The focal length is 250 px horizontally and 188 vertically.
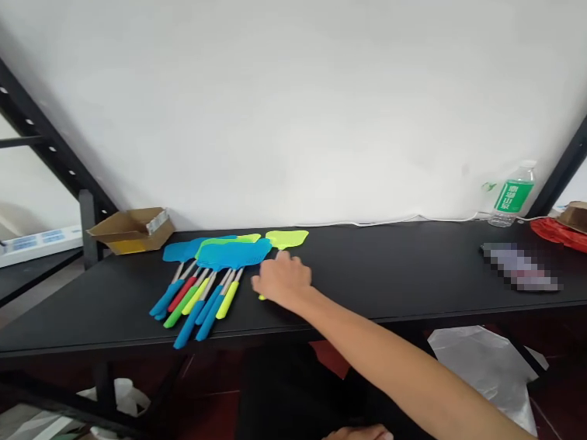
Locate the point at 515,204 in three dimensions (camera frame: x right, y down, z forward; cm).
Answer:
(57.3, -5.9, 52.9)

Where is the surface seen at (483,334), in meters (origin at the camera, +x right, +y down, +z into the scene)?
(0.856, 0.695, 0.899)

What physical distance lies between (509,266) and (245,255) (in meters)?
0.548

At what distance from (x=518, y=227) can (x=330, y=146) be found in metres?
0.601

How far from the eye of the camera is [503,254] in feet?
1.340

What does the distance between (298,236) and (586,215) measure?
0.753 meters

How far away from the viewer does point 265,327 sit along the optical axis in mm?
383

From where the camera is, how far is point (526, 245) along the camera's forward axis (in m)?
0.485

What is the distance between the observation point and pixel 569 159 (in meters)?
0.495

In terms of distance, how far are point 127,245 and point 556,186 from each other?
1.099m

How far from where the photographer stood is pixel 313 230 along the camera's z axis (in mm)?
682

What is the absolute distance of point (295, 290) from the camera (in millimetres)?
369

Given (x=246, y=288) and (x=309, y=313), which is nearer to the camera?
(x=309, y=313)

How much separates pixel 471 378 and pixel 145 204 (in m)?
1.282

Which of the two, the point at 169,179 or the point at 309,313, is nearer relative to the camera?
the point at 309,313

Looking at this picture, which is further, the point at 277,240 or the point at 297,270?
the point at 277,240

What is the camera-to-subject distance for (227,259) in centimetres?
55.8

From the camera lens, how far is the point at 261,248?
1.956ft

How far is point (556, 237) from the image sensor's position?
0.460 metres

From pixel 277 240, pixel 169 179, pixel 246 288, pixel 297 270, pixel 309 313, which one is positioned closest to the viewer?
pixel 309 313

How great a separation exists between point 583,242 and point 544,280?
0.208 meters

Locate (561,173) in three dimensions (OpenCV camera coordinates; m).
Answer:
(0.710, -0.174, 0.521)

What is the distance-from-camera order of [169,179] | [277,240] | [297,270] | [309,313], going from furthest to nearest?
[169,179] > [277,240] > [297,270] > [309,313]
